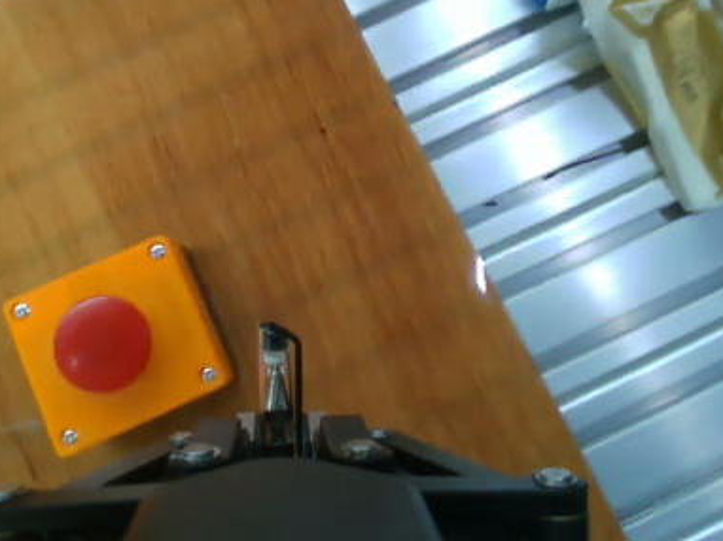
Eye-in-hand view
Input: Tell me how wide the red button is.
Output: Approx. 0.039 meters.
